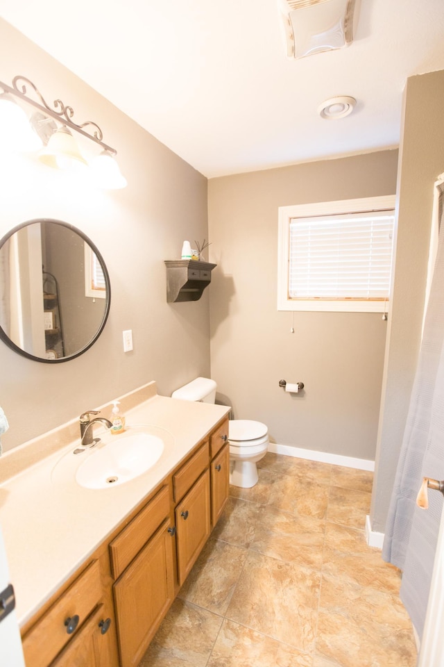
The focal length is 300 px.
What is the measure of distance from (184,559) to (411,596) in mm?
991

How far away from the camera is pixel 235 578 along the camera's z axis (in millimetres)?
1575

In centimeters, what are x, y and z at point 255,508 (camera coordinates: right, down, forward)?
(24, 122, 207)

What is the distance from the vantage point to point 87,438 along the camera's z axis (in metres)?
1.35

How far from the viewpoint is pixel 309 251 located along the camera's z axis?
2.42 m

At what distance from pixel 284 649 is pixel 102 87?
8.70 feet

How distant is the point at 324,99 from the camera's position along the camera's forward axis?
1.55 meters

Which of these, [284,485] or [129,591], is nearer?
[129,591]

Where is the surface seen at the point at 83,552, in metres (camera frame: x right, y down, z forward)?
(-0.38, 0.59, 0.81)

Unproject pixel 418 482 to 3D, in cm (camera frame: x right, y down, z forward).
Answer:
(91, 69, 138)

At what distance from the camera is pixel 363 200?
7.25ft

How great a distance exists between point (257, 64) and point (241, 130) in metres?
0.53

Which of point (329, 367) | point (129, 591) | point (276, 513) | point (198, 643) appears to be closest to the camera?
point (129, 591)

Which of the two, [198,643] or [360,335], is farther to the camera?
[360,335]

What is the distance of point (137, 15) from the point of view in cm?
107

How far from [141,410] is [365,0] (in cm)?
200

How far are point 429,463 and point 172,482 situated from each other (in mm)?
1011

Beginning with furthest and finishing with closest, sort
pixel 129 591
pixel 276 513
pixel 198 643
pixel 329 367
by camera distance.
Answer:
pixel 329 367
pixel 276 513
pixel 198 643
pixel 129 591

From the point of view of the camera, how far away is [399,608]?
56.1 inches

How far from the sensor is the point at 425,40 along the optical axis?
3.90 ft

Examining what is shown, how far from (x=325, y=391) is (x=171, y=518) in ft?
5.54

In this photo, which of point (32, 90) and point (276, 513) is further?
point (276, 513)

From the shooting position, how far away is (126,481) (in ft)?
3.62
